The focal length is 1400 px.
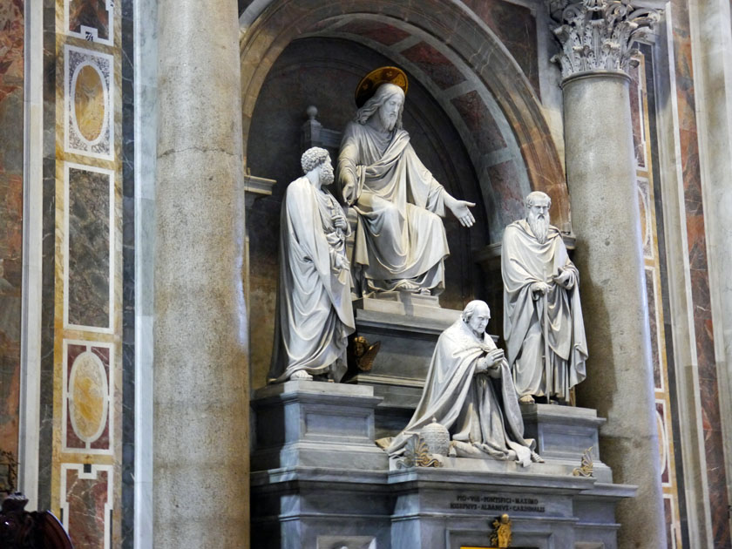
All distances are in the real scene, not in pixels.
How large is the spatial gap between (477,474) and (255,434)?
203 centimetres

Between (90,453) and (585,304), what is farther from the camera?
(585,304)

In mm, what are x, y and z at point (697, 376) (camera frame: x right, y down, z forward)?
(3766, 1153, 15906)

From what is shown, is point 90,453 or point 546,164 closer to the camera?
point 90,453

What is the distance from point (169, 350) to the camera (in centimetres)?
1148

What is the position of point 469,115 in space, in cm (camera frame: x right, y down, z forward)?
(116, -179, 1572)

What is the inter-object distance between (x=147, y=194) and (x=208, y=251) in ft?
3.31

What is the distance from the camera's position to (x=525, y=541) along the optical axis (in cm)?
1254

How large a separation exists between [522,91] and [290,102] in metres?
2.64

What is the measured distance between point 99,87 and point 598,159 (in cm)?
564

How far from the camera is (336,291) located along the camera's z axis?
12555mm

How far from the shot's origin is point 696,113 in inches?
663

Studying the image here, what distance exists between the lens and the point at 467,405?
12.6 meters

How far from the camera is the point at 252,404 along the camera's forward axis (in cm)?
1250

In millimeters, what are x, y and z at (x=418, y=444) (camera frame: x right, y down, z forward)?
(447, 1446, 11883)

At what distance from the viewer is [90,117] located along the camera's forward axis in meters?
12.3

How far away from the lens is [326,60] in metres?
15.1

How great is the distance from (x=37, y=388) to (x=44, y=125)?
7.45ft

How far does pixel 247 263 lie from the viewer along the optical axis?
12.6 meters

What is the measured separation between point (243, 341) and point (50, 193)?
208 cm

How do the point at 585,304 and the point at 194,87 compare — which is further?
the point at 585,304
